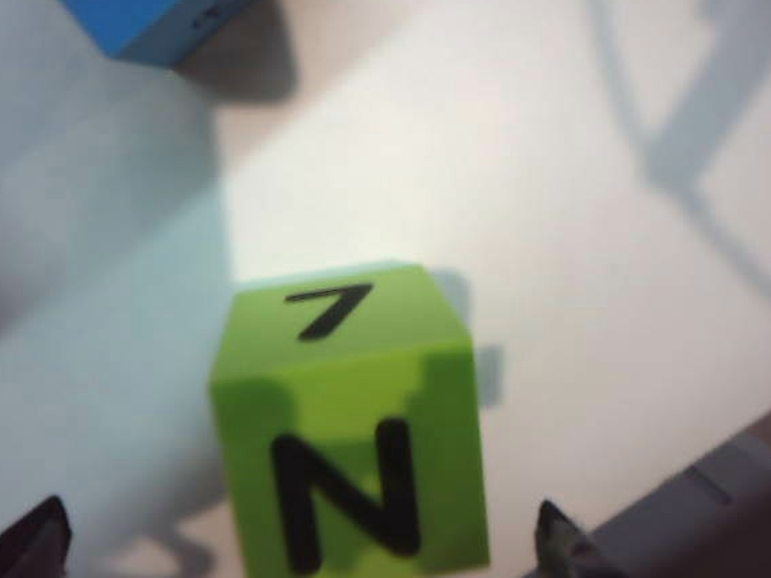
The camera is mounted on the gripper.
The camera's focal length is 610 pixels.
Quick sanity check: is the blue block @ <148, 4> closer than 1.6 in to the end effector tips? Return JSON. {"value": false}
